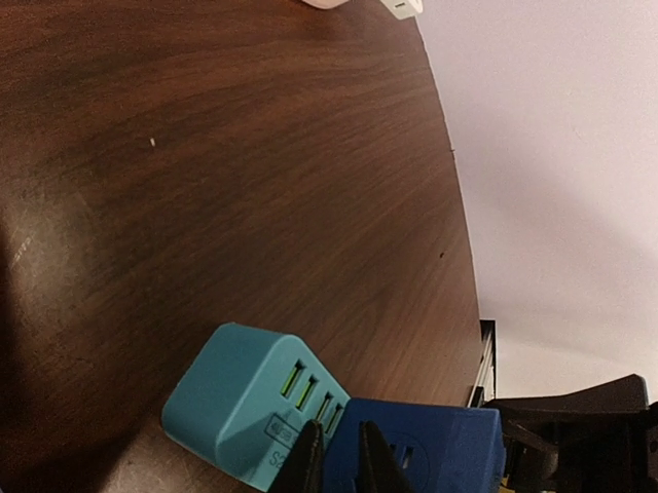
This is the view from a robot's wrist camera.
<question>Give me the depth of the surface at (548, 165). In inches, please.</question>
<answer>around 14.6 in</answer>
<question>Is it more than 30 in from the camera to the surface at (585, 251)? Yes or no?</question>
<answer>no</answer>
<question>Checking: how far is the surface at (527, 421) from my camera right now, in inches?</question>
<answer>around 5.0 in</answer>
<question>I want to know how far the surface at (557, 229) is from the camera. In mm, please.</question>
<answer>around 406 mm</answer>
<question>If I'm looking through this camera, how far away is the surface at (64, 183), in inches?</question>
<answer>around 2.9 in</answer>
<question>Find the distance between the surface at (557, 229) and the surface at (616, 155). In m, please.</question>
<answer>around 0.131 m</answer>
